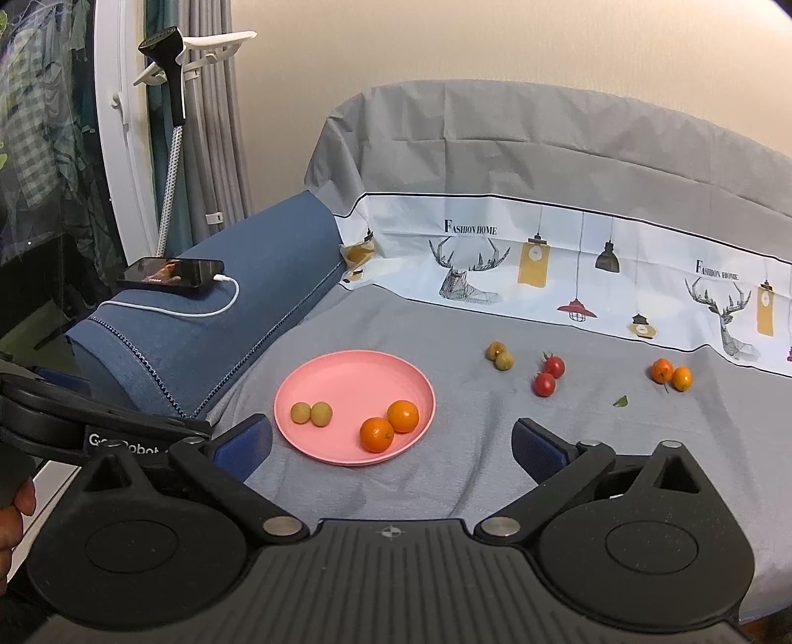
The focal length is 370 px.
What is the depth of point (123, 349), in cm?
33.3
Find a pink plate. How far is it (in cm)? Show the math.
Pixel: (359, 383)
Edges: (274, 408), (434, 408)
Size in pixels = 434 - 274 = 160 px
Real size: about 20.0 cm
Depth = focal length * real size / size in pixels = 370 * 20.0 / 160 = 46.2 cm
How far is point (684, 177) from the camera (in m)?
0.58
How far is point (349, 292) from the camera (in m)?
0.74
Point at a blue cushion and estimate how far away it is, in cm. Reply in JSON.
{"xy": [172, 365], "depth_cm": 37.2}
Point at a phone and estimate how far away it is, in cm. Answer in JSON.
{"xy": [179, 276], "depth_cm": 43.3}
